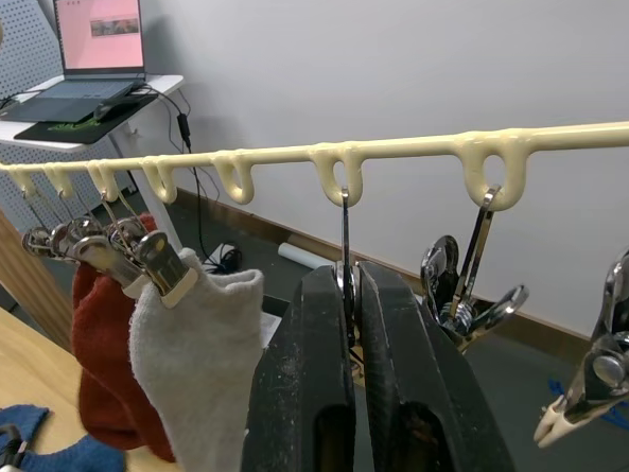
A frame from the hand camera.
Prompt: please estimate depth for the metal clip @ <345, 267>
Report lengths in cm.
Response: 10.3

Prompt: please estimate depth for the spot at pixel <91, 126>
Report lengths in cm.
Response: 91.0

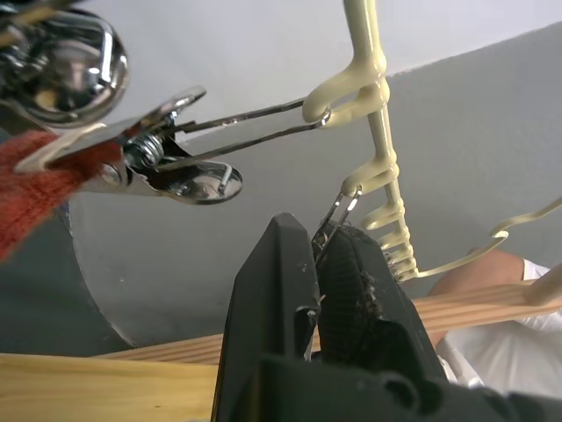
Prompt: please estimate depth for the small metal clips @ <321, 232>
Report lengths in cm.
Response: 9.9

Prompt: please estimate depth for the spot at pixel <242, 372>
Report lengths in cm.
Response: 6.2

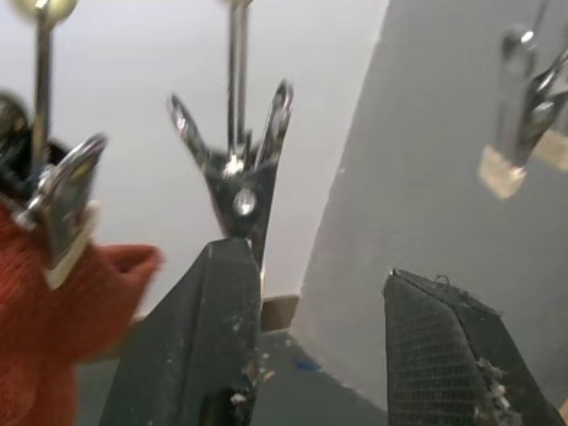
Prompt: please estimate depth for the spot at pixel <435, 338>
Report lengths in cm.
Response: 8.2

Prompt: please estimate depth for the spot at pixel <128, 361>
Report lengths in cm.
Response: 7.2

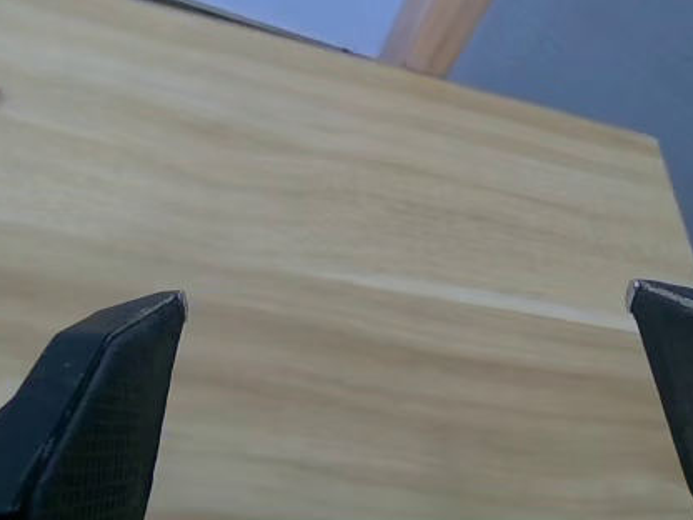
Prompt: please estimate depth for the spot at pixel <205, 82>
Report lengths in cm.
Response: 23.6

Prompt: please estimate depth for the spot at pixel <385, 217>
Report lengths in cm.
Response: 22.1

